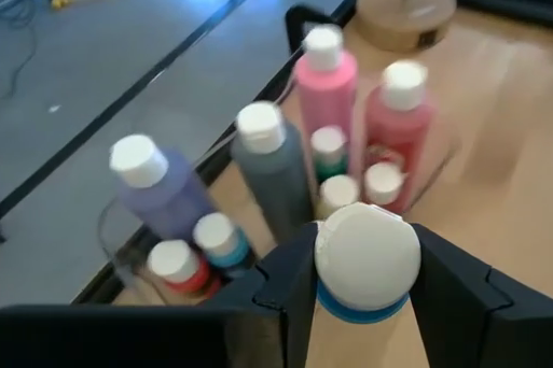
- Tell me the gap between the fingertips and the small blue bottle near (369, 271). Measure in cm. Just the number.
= 2.4
